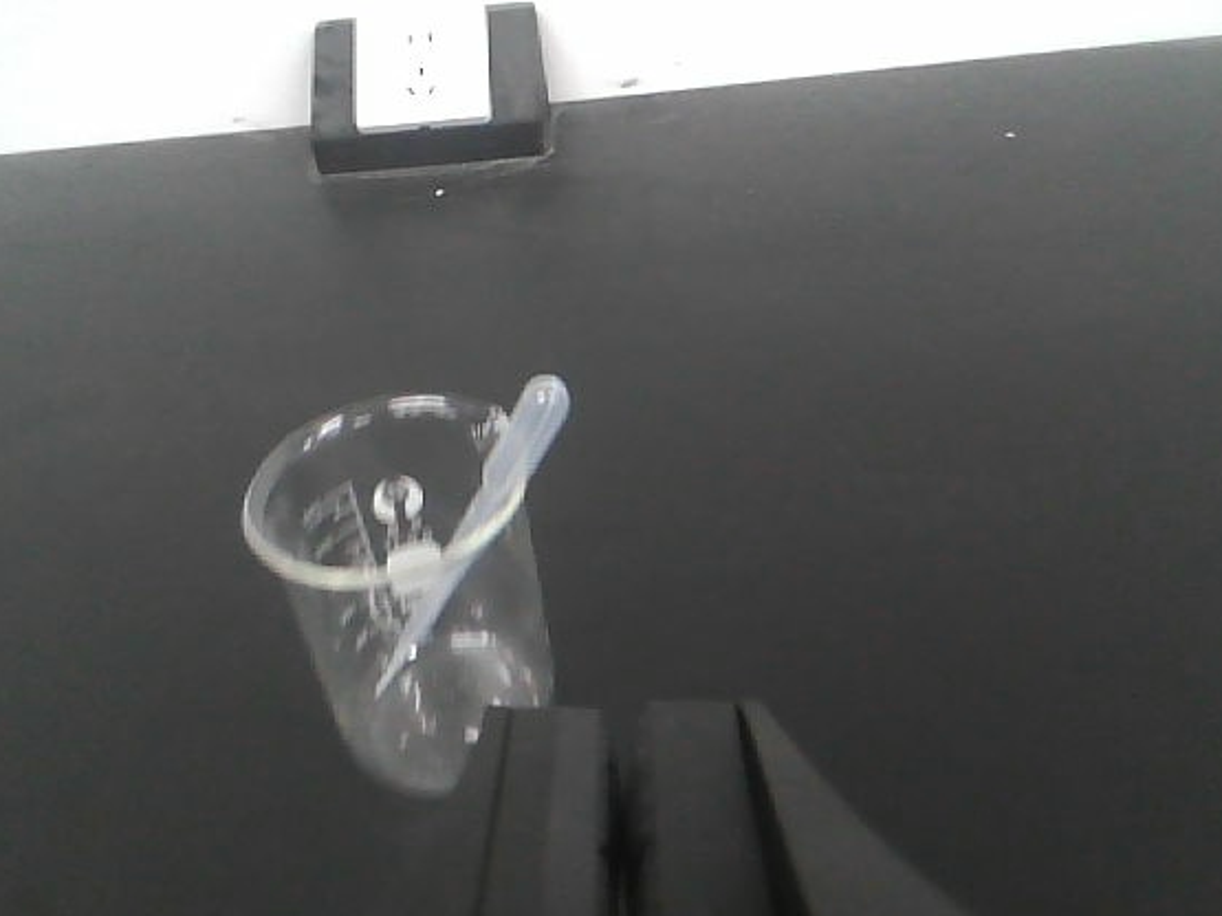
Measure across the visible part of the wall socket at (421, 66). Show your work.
True span ≈ 8.3 cm
Edge pixels: (355, 66), (487, 66)
Span in pixels = 487 - 355 = 132 px
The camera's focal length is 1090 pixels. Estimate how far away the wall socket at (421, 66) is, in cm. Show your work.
Depth = focal length · true span / span in pixels = 1090 · 8.3 / 132 = 68.5 cm
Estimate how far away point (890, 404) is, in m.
0.446
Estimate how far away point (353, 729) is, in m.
0.319
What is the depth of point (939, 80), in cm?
71.3
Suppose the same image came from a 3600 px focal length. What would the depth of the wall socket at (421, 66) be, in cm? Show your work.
Depth = focal length · true span / span in pixels = 3600 · 8.3 / 132 = 226.4 cm
